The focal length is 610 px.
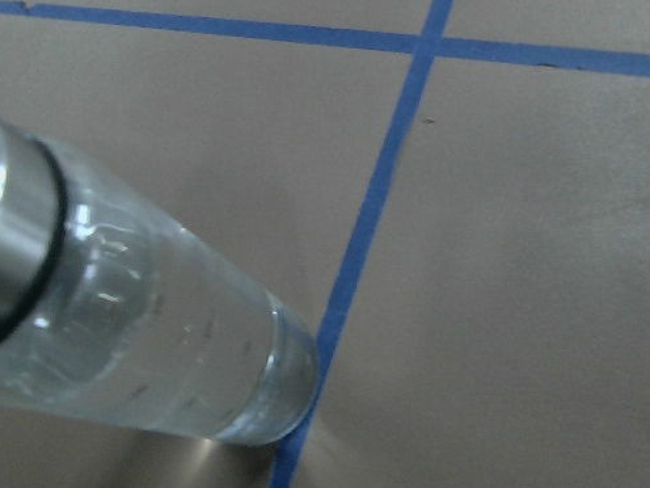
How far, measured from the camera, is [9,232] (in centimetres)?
10.8

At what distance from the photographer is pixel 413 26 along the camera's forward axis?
0.289 m

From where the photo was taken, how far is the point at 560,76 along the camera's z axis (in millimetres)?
259

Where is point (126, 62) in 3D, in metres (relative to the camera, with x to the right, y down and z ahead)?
(-0.112, -0.102, 0.336)

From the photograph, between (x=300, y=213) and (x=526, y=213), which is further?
(x=300, y=213)

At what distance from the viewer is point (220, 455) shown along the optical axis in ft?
0.805

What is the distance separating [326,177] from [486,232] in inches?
2.92

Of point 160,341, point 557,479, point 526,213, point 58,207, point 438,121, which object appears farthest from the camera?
point 438,121

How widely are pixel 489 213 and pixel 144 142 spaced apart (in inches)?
6.99

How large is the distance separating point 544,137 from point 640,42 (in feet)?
0.179

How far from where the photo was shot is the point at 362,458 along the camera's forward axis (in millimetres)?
231

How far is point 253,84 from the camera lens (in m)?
0.305

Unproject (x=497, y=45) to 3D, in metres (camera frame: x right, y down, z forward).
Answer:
(0.076, -0.087, 0.273)

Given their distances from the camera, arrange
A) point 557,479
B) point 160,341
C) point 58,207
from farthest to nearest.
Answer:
point 557,479 > point 160,341 > point 58,207

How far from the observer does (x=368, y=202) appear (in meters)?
0.265

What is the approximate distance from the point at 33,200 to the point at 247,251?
163 millimetres

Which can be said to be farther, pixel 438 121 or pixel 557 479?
pixel 438 121

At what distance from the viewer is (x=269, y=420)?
21.7 centimetres

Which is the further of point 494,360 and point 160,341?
point 494,360

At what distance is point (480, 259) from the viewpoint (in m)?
0.243

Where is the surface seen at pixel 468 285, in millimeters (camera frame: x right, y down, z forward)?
(56, 16, 241)

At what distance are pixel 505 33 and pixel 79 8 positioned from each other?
25.1 centimetres
